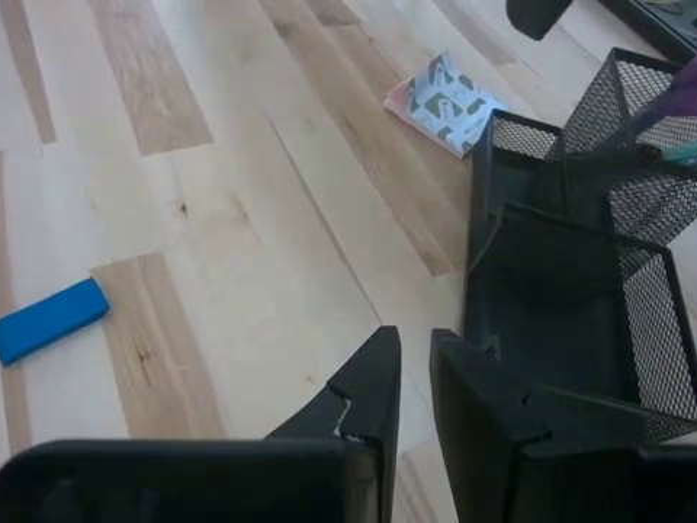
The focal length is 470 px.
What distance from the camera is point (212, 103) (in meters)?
0.341

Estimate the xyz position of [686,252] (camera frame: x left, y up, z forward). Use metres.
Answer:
(-0.248, 0.007, 0.331)

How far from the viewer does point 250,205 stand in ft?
0.967

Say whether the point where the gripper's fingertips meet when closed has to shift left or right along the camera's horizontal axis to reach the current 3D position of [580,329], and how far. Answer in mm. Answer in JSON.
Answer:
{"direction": "right", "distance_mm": 125}

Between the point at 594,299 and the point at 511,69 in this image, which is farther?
the point at 511,69

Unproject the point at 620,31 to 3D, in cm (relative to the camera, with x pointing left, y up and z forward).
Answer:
(-30.6, 25.9, 51.2)

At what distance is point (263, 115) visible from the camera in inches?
13.48

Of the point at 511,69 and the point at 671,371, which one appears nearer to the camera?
the point at 671,371

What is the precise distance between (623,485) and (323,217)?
267 millimetres

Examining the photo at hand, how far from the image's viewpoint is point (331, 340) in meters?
0.252

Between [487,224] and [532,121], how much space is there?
0.352 feet

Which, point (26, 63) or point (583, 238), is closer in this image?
point (583, 238)

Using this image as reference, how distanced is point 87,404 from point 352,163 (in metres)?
0.212

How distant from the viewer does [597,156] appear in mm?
264

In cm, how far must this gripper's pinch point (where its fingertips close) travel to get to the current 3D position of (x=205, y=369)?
15.6

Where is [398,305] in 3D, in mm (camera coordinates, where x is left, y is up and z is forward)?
(-29, -26, 270)

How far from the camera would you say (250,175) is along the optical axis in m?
0.309

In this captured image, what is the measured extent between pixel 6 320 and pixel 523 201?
314 millimetres

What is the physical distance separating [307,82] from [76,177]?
0.590 ft

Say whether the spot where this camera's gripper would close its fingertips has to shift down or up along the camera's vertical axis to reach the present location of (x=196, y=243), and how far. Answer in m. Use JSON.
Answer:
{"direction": "up", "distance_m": 0.030}

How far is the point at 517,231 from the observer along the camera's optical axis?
0.262m

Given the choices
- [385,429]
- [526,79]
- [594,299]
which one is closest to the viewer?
[385,429]

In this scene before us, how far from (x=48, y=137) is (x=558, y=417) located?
33.6cm

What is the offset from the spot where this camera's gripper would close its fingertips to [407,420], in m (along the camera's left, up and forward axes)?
(-0.014, -0.060, 0.125)

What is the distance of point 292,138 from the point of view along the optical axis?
334 mm

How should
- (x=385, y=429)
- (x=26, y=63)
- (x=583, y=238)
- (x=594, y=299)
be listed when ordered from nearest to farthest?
(x=385, y=429), (x=583, y=238), (x=594, y=299), (x=26, y=63)

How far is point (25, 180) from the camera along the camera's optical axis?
0.280 m
